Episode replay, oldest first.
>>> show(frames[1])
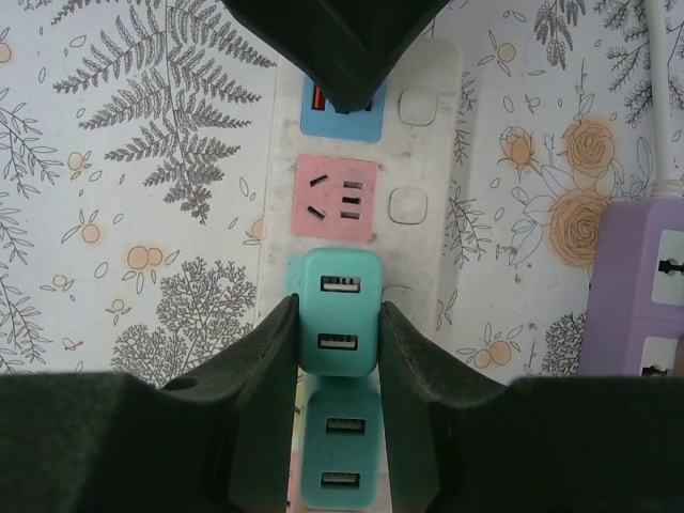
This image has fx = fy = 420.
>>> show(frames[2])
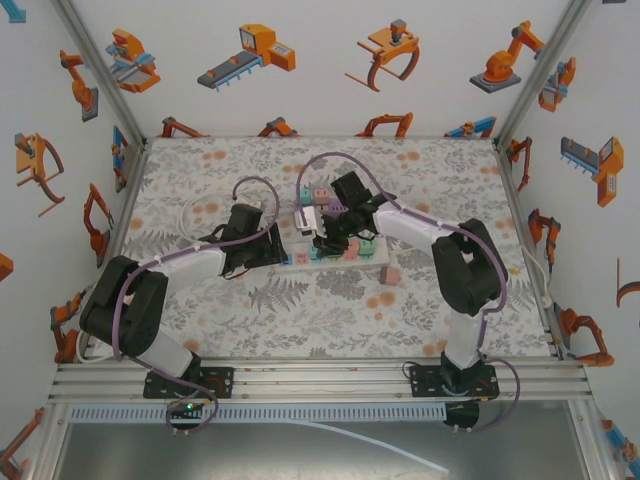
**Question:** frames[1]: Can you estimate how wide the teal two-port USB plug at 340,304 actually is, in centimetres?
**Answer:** 2.5 cm

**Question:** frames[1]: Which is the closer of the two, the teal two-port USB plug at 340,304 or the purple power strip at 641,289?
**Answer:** the teal two-port USB plug

